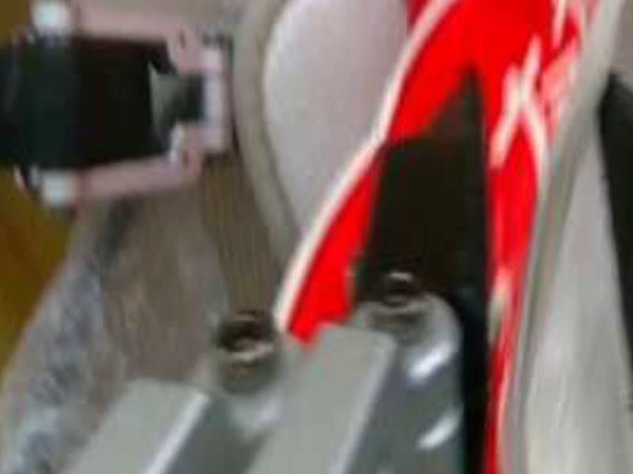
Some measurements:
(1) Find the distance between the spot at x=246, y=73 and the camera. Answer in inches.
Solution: Its depth is about 7.8 in.
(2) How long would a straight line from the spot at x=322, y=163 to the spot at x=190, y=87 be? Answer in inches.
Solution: 1.4 in
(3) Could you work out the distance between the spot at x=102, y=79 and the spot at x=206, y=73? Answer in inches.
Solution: Straight line: 1.1 in.
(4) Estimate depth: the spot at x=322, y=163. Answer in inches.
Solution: I'd say 7.9 in.
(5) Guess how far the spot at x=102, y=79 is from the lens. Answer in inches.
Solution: Looks like 7.2 in.
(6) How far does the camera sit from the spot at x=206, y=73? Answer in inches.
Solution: Roughly 8.0 in from the viewpoint.
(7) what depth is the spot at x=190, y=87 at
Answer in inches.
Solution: Roughly 7.9 in.
